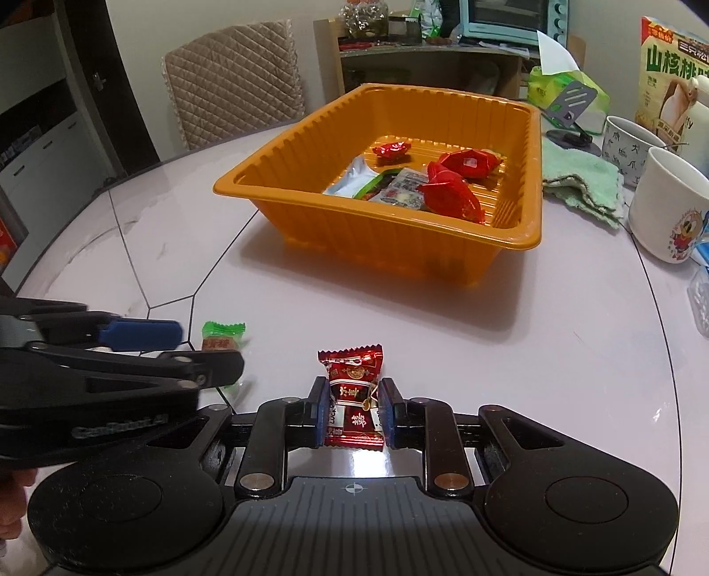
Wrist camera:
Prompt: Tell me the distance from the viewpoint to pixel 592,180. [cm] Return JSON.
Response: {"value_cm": 24.6}

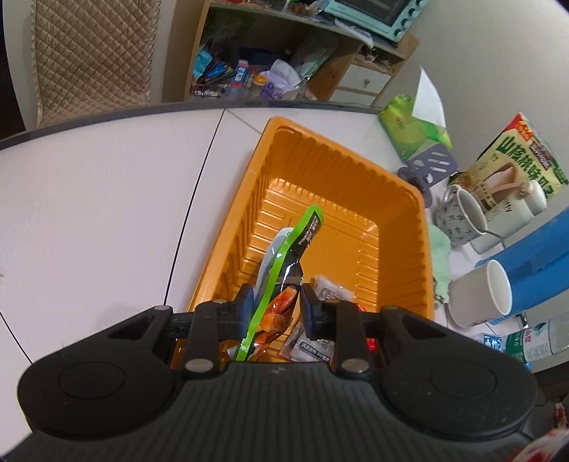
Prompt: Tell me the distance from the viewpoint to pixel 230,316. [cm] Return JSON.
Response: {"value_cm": 10.3}

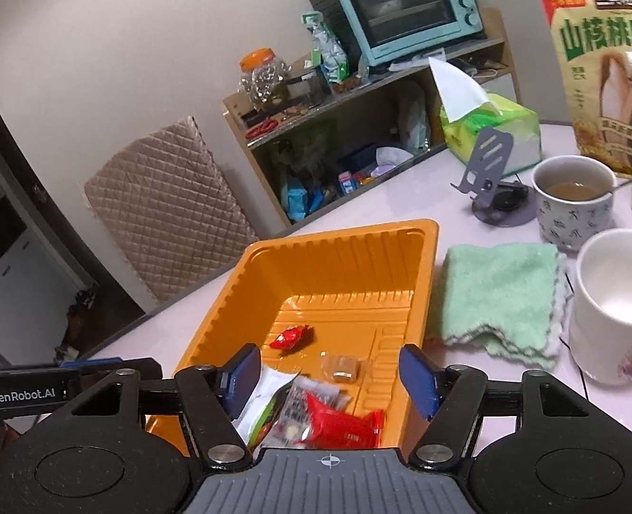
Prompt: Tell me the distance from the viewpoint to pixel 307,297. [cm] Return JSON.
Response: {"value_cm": 39.7}

